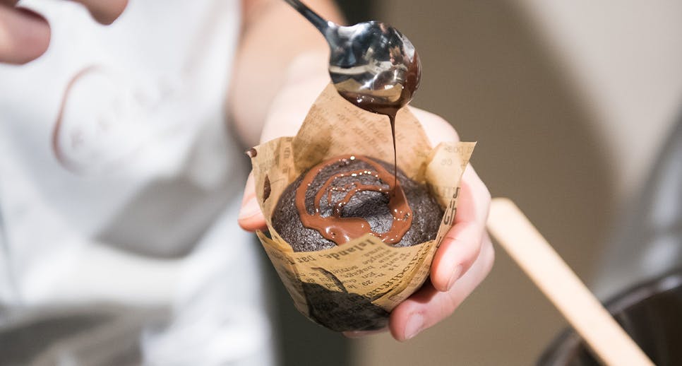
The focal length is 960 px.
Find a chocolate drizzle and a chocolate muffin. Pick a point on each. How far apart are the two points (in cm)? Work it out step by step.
Chocolate drizzle: pixel (359, 184), depth ≈ 41.6 cm
Chocolate muffin: pixel (355, 205), depth ≈ 40.8 cm
Gap in the image plane ≈ 0.9 cm
Depth gap = 41.6 - 40.8 = 0.8 cm
Straight-line distance = sqrt(gap in the image plane^2 + depth gap^2) = sqrt(0.9^2 + 0.8^2) = 1.2 cm
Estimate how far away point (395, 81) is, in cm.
37.4
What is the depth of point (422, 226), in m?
0.408
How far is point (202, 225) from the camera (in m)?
0.513
